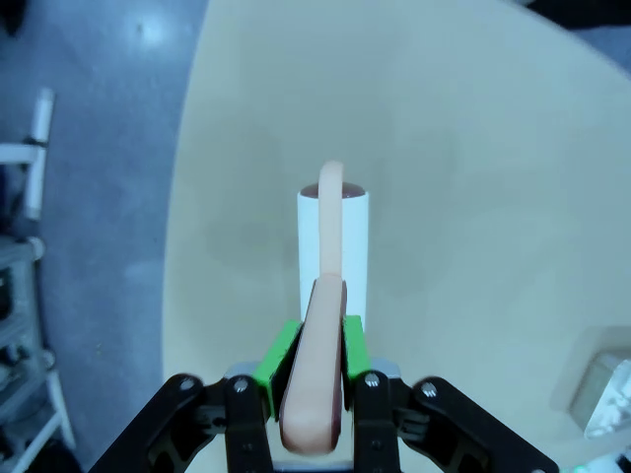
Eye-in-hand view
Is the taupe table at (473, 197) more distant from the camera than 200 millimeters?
Yes.
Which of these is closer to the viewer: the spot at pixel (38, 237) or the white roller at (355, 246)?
The white roller at (355, 246).
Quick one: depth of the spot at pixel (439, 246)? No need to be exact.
Approx. 315 millimeters.
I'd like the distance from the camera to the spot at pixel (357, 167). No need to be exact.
Approx. 296 millimeters.
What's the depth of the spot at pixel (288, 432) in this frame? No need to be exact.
Approx. 101 millimeters.
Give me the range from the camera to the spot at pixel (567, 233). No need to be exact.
Approx. 323 millimeters.
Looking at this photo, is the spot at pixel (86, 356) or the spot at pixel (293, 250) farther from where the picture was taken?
The spot at pixel (86, 356).
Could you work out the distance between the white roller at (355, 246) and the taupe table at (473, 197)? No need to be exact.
Approx. 166 millimeters.
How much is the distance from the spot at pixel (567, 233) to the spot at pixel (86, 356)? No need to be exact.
Approx. 1483 millimeters.
